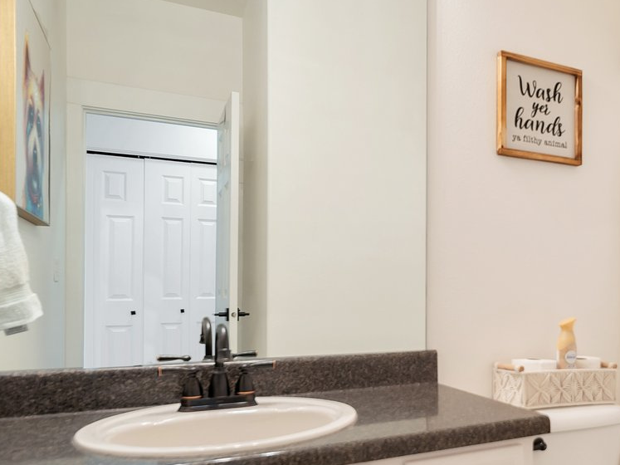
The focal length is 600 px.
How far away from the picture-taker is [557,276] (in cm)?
177

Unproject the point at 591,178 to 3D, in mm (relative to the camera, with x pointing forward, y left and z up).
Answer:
(1839, -932, 191)

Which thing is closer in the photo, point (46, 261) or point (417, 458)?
point (417, 458)

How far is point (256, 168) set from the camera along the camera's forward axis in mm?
1613

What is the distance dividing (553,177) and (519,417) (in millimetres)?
956

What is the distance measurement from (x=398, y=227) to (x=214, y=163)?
469mm

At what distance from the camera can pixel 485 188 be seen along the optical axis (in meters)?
1.75

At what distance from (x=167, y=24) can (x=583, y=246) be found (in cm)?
128

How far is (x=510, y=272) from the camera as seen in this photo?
174 centimetres

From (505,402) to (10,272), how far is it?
1138 millimetres

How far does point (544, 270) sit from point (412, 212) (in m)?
0.48

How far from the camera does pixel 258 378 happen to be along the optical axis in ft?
5.03

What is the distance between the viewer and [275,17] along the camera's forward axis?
1.68 m

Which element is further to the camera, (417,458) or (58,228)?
(58,228)

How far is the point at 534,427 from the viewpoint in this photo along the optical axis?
1.10 m

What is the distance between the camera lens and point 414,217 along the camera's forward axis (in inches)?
65.9

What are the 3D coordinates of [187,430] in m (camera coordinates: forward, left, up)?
(1.33, 0.22, -0.41)

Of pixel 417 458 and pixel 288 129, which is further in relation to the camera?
pixel 288 129

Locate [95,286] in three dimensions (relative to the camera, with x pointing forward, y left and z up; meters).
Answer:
(1.55, 0.43, -0.13)

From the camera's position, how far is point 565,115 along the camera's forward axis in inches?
71.6

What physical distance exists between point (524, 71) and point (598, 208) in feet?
1.64
